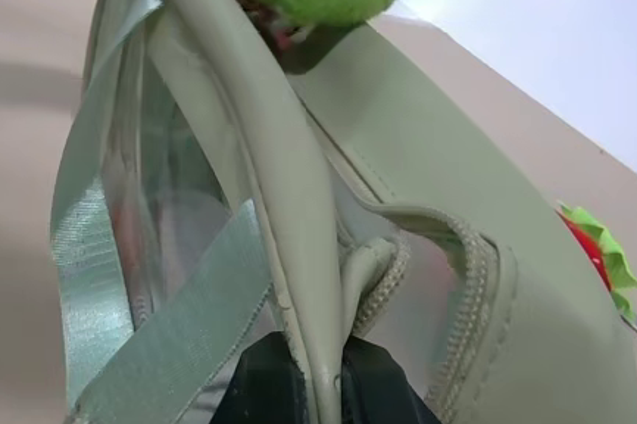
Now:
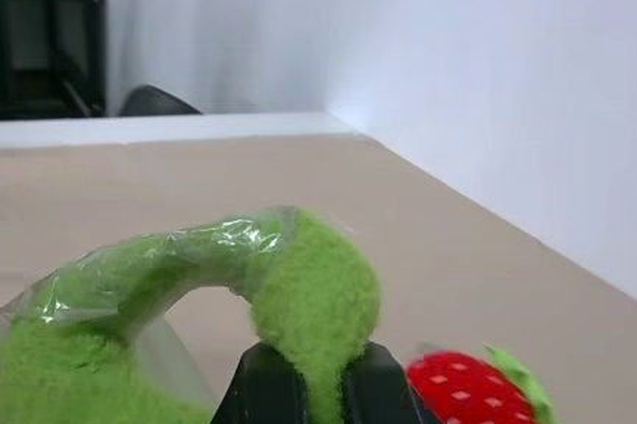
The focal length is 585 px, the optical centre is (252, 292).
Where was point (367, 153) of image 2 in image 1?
[434, 44]
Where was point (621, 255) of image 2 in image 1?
out of view
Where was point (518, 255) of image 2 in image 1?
[580, 157]
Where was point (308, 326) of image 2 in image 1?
moved
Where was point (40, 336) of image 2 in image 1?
moved
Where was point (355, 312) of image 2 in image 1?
moved
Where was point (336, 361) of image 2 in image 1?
moved
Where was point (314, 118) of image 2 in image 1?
hidden
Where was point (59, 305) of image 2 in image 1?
moved
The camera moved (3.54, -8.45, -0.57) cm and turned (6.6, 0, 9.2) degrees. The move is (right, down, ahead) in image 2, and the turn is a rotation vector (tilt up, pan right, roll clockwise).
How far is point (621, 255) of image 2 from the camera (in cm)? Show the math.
In image 1: out of view, so can't triangulate
Depth ≈ 58.7 cm
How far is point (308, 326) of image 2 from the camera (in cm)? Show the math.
In image 1: it moved, so can't triangulate
Depth ≈ 8.0 cm
